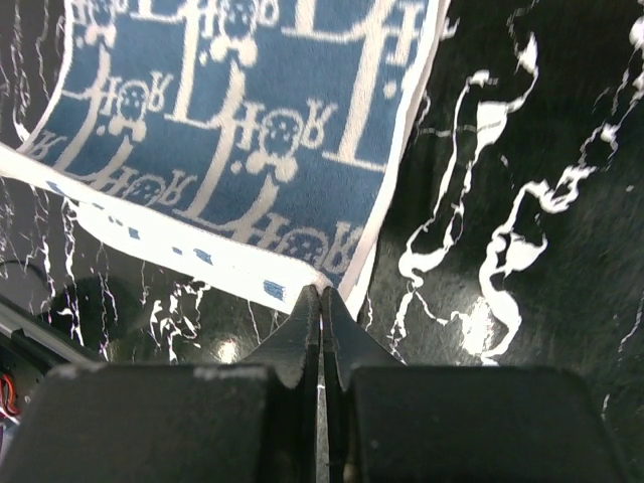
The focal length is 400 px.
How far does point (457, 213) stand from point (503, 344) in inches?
2.71

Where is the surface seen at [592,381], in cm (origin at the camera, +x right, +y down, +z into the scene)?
(12.3, 6.3, 18.0)

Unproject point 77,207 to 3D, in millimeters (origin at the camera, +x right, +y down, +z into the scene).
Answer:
(-202, -31, 318)

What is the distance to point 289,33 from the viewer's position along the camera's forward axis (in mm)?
203

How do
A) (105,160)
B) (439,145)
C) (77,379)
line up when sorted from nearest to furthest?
(77,379) → (439,145) → (105,160)

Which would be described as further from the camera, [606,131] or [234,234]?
[234,234]

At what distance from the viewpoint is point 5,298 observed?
40.6 cm

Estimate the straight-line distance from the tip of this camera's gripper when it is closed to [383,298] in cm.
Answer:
7.6

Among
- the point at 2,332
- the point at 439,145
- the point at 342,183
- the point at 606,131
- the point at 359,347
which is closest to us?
the point at 359,347

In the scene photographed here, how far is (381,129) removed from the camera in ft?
0.641

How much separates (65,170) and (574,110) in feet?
0.944

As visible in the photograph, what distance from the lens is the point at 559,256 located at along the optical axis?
0.573ft

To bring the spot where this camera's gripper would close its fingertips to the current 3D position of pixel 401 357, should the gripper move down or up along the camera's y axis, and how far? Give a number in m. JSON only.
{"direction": "down", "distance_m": 0.043}

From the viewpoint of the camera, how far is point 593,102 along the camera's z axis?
0.158 m

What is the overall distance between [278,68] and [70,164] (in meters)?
0.155

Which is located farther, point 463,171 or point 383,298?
point 383,298

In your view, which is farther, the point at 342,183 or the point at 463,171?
the point at 342,183

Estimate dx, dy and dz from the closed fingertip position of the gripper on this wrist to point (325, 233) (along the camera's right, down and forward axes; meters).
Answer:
(0.001, -0.026, 0.064)

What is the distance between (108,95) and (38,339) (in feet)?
0.915

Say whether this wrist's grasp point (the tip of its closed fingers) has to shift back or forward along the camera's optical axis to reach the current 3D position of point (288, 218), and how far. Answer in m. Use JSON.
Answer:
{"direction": "forward", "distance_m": 0.070}

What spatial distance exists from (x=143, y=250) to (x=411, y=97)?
0.215 meters

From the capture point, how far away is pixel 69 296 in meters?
0.352

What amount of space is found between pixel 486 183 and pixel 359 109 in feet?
0.235

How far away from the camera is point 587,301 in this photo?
0.174 m

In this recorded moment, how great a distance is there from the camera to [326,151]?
8.21 inches

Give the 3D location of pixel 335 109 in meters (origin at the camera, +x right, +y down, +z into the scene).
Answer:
(0.005, -0.070, 0.203)

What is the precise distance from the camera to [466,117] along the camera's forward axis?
0.590ft
